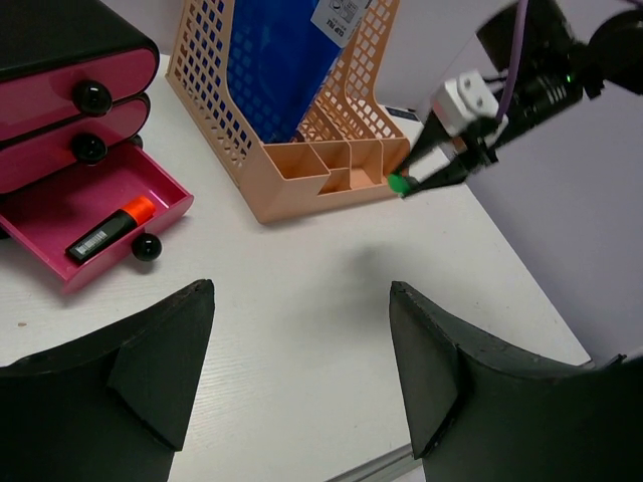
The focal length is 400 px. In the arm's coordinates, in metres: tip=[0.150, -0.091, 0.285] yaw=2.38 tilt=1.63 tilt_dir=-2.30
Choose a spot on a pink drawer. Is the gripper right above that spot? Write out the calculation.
Pink drawer: at (38, 156)
Where the gripper would land: (155, 463)
Gap right in the image ≈ -0.177 m
Gap up in the image ≈ 0.200 m
Image right, in the arm's axes = (cos(yaw), sin(yaw)) = (cos(2.38), sin(2.38)) = (-0.724, 0.690)
Image up, in the arm's axes = (-sin(yaw), cos(yaw)) = (-0.690, -0.724)
Move = gap right × image right + gap up × image up = -0.177 × (-0.724, 0.690) + 0.200 × (-0.690, -0.724) = (-0.010, -0.267) m
Target = tip + move = (0.150, -0.091) + (-0.010, -0.267) = (0.140, -0.358) m
Length of the move = √((-0.010)² + (-0.267)²) = 0.267 m
Lined up (within 0.02 m)? 0.267 ≥ 0.02, so no
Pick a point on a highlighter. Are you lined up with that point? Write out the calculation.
Highlighter: at (139, 210)
Where the gripper would land: (155, 463)
Gap right in the image ≈ -0.091 m
Gap up in the image ≈ 0.235 m
Image right, in the arm's axes = (cos(yaw), sin(yaw)) = (cos(2.38), sin(2.38)) = (-0.724, 0.690)
Image up, in the arm's axes = (-sin(yaw), cos(yaw)) = (-0.690, -0.724)
Move = gap right × image right + gap up × image up = -0.091 × (-0.724, 0.690) + 0.235 × (-0.690, -0.724) = (-0.096, -0.233) m
Target = tip + move = (0.150, -0.091) + (-0.096, -0.233) = (0.054, -0.324) m
Length of the move = √((-0.096)² + (-0.233)²) = 0.252 m
Lined up (within 0.02 m)? 0.252 ≥ 0.02, so no
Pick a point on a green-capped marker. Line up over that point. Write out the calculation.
Green-capped marker: at (398, 183)
Where the gripper would land: (155, 463)
Gap right in the image ≈ 0.171 m
Gap up in the image ≈ 0.289 m
Image right, in the arm's axes = (cos(yaw), sin(yaw)) = (cos(2.38), sin(2.38)) = (-0.724, 0.690)
Image up, in the arm's axes = (-sin(yaw), cos(yaw)) = (-0.690, -0.724)
Move = gap right × image right + gap up × image up = 0.171 × (-0.724, 0.690) + 0.289 × (-0.690, -0.724) = (-0.323, -0.091) m
Target = tip + move = (0.150, -0.091) + (-0.323, -0.091) = (-0.173, -0.182) m
Length of the move = √((-0.323)² + (-0.091)²) = 0.336 m
Lined up before moving (within 0.02 m)? 0.336 ≥ 0.02, so no
